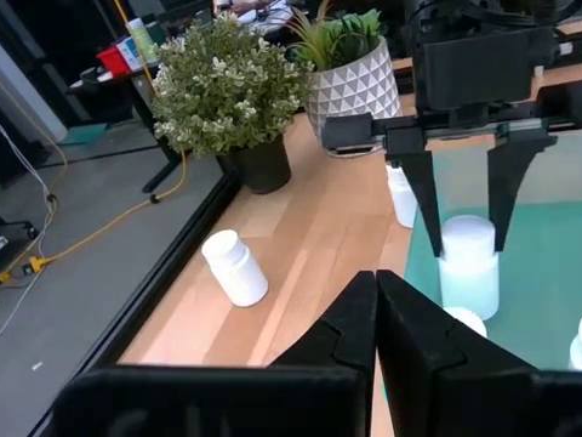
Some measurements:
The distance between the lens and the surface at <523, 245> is 33 centimetres.
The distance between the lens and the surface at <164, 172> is 334 centimetres.
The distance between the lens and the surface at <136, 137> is 445 centimetres.
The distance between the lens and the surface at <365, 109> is 51 centimetres.
